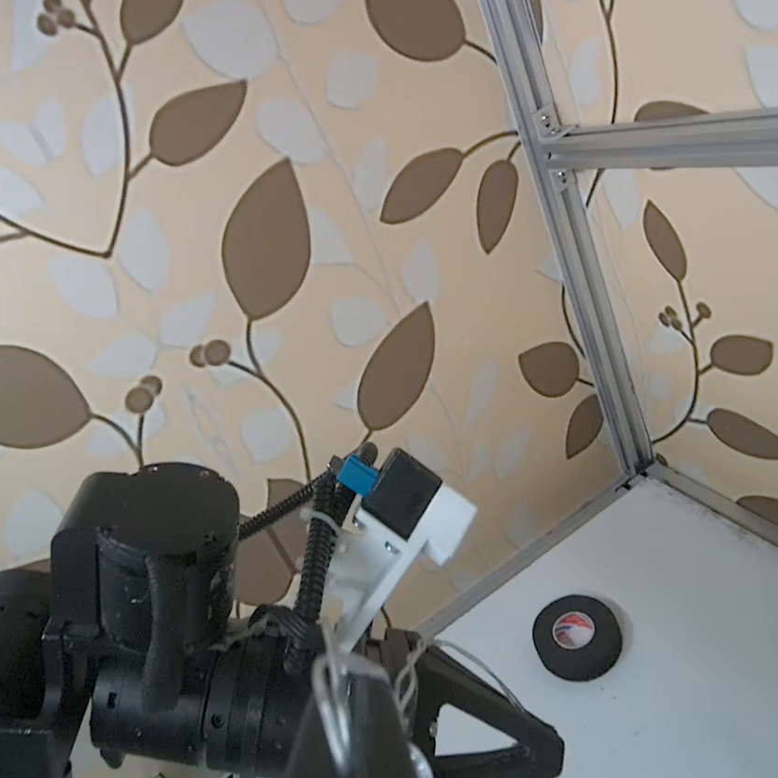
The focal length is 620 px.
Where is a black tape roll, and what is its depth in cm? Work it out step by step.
Location: (578, 639)
Edge pixels: (539, 657), (616, 618)
Span in pixels = √((616 - 539)² + (657 - 618)²) = 86 px
Actual span ≈ 8.9 cm
Depth = focal length × actual span / span in pixels = 620 × 8.9 / 86 = 64.2 cm
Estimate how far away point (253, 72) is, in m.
0.60
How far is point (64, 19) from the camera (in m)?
0.54
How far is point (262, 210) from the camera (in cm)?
64.0
